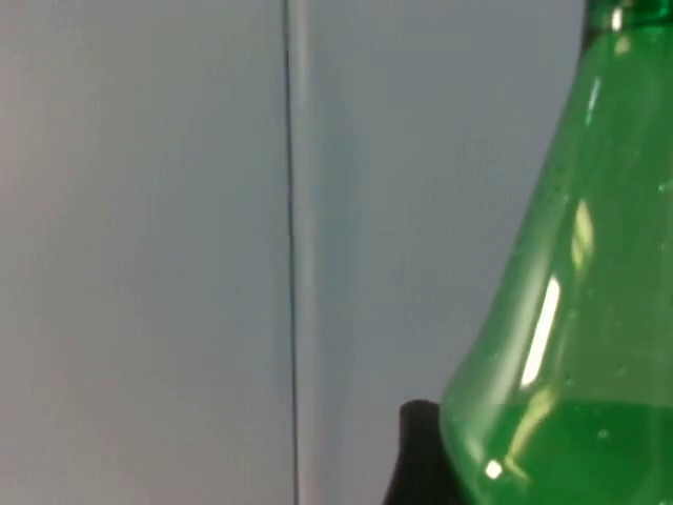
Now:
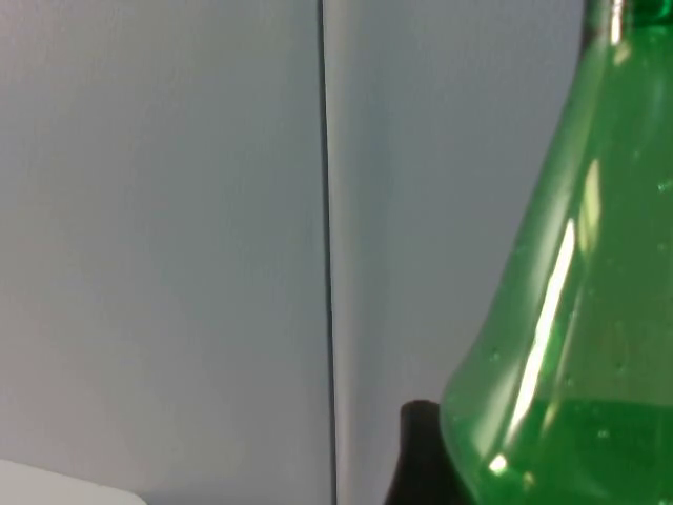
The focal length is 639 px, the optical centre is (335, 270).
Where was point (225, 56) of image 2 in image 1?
[223, 400]
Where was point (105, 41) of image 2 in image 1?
[139, 376]
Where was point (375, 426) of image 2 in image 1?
out of view
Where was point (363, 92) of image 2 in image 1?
[314, 438]
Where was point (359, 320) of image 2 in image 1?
out of view
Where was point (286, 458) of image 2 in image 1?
out of view
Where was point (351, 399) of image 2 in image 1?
out of view
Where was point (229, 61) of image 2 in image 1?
[226, 404]
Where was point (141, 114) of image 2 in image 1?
[161, 426]
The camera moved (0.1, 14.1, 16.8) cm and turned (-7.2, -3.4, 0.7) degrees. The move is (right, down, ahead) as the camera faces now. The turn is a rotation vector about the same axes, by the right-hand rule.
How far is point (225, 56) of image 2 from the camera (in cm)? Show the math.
In image 1: (223, 400)
Lens distortion: small
With the camera's turn undone = (223, 400) rotated by (7.2, 3.4, -0.7) degrees = (264, 318)
Disparity in y = 318 - 56 = 262 px
Pixels from centre = 318 - 270 = 48 px
Depth = (focal length × move down - pixels from centre × move ahead) / disparity = (639 × 14.1 - 48 × 16.8) / 262 = (9009.9 - 806.4) / 262 = 8203.5 / 262 = 31.3 cm
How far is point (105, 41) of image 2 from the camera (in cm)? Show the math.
In image 1: (139, 376)
Lens distortion: small
With the camera's turn undone = (139, 376) rotated by (7.2, 3.4, -0.7) degrees = (183, 296)
Disparity in y = 296 - 41 = 255 px
Pixels from centre = 296 - 270 = 26 px
Depth = (focal length × move down - pixels from centre × move ahead) / disparity = (639 × 14.1 - 26 × 16.8) / 255 = (9009.9 - 436.8) / 255 = 8573.1 / 255 = 33.6 cm
